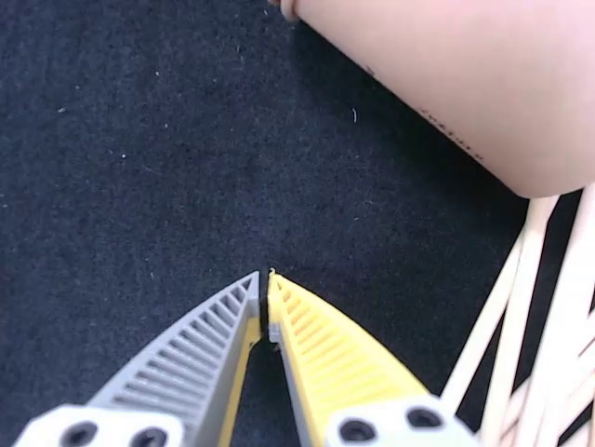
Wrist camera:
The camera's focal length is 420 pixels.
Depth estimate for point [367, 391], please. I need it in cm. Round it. 9
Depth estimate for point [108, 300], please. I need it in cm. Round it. 16
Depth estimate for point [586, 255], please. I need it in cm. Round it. 14
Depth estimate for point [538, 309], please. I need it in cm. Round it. 15
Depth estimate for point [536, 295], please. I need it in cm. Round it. 15
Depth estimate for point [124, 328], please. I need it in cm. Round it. 16
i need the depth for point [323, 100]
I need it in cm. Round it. 17
